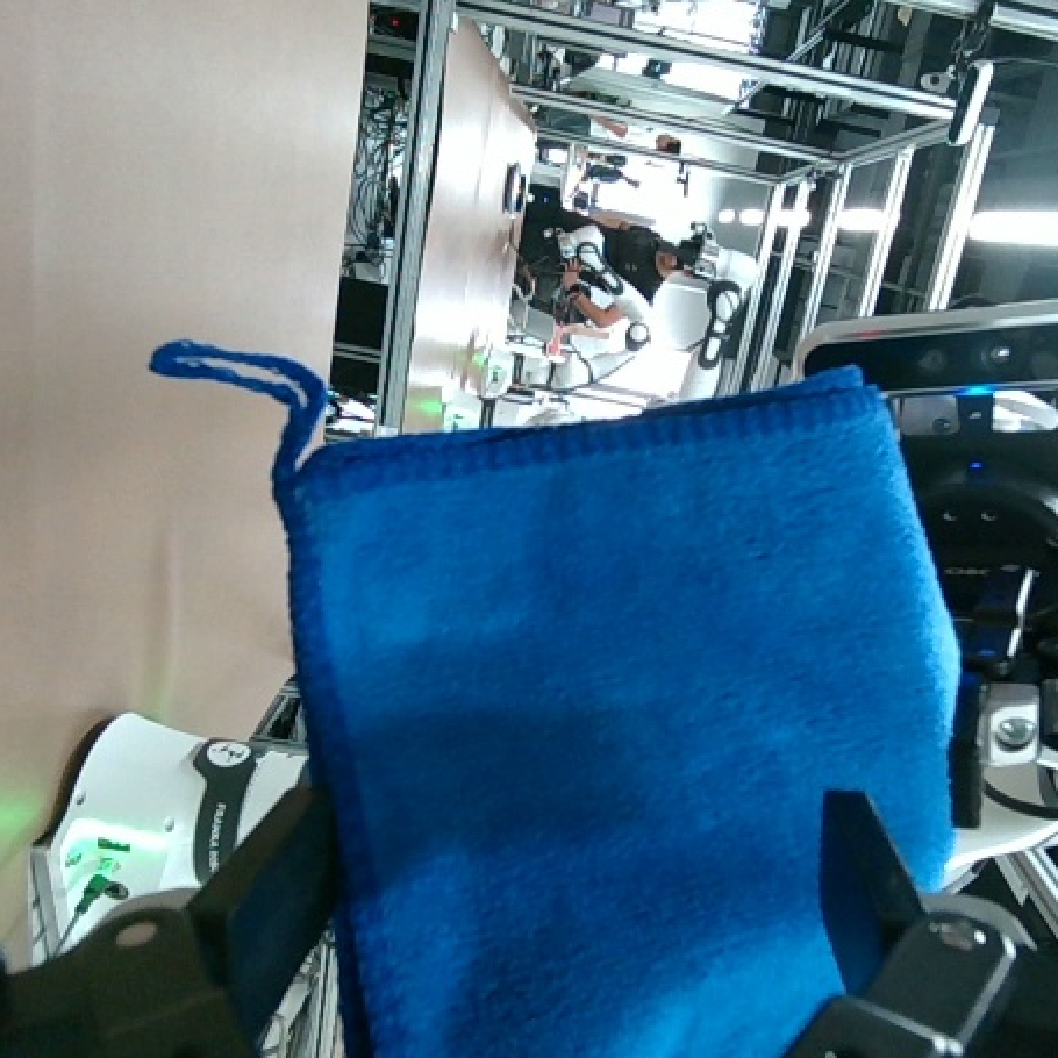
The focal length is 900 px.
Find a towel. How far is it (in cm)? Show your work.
Location: (598, 649)
Edges: (305, 699), (952, 699)
Apparent size = 952 - 305 = 647 px
Physical size: about 12.0 cm
Depth = focal length * physical size / apparent size = 900 * 12.0 / 647 = 16.7 cm
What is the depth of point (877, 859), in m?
0.126
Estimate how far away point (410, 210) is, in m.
1.913
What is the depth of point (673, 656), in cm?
16.8
